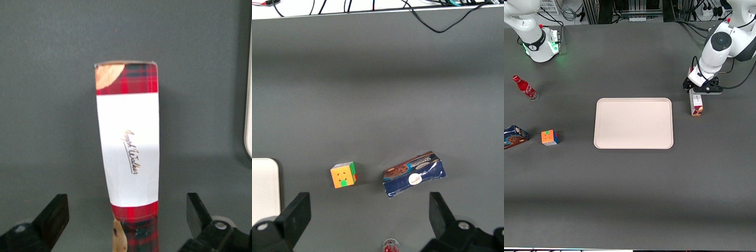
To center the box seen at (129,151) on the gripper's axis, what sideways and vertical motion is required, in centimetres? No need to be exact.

Right 0 centimeters, up 4 centimeters

